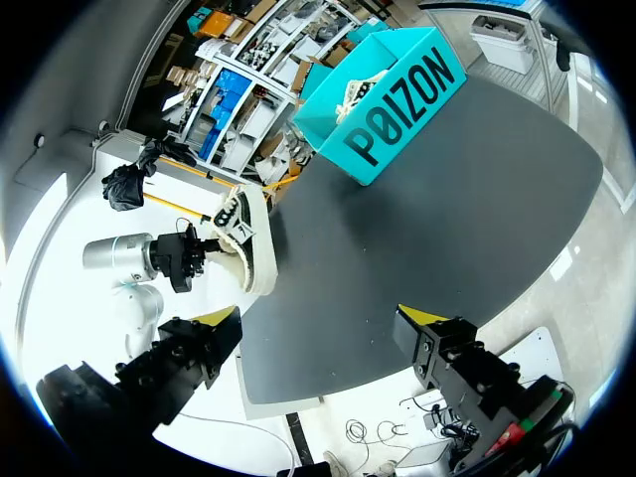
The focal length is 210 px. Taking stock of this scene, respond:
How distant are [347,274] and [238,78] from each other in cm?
215.2

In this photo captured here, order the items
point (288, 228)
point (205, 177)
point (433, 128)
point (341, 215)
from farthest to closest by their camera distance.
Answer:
point (205, 177) > point (288, 228) > point (341, 215) > point (433, 128)

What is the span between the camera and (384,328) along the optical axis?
0.333 m

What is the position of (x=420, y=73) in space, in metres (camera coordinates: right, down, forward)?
(0.201, -0.324, 0.282)

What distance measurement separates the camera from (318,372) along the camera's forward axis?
408mm

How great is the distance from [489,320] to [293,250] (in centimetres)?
53.2

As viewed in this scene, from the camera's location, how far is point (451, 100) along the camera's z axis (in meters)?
0.326

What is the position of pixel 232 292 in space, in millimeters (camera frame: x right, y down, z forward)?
(-409, 264, 899)

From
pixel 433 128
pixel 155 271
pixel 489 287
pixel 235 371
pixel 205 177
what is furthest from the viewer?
pixel 205 177

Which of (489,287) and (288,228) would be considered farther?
(288,228)

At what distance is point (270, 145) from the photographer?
98.91 inches

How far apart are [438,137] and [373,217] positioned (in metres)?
0.227

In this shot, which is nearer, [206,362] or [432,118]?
[206,362]

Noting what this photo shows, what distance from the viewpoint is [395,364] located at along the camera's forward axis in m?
0.291

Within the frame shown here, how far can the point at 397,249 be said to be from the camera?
363 millimetres

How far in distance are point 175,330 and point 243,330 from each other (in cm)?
79.8

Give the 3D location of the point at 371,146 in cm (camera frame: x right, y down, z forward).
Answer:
(10.6, -18.4, 39.2)

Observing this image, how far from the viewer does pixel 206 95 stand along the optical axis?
1.654 m

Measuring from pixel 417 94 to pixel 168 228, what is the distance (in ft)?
6.976

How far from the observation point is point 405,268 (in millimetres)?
340

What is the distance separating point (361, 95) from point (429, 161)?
0.253 m

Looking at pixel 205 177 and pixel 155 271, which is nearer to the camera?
pixel 155 271

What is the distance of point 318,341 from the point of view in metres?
0.440
